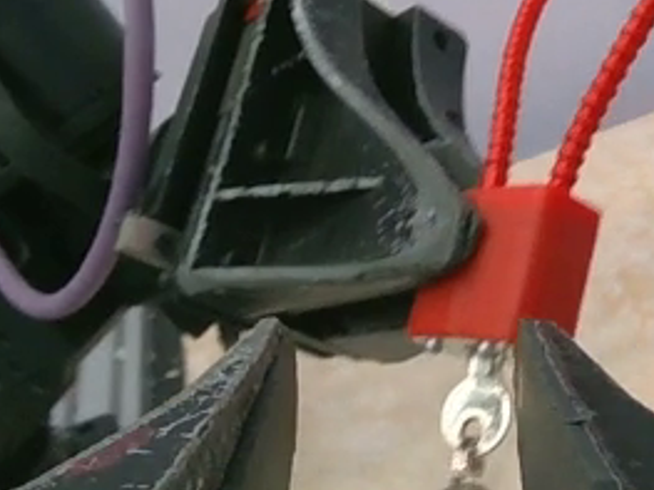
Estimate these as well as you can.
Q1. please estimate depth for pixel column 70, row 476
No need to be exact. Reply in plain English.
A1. Looks like 9 cm.

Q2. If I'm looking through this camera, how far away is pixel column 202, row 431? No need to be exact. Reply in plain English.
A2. Approximately 10 cm.

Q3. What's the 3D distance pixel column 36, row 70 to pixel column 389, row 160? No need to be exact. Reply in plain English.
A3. Around 15 cm, point to point.

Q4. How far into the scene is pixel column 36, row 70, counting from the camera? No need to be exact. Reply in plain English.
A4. Close to 31 cm.

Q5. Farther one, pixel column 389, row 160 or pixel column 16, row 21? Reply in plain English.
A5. Pixel column 16, row 21 is deeper.

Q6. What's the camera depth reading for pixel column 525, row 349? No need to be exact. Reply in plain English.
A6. 13 cm, roughly.

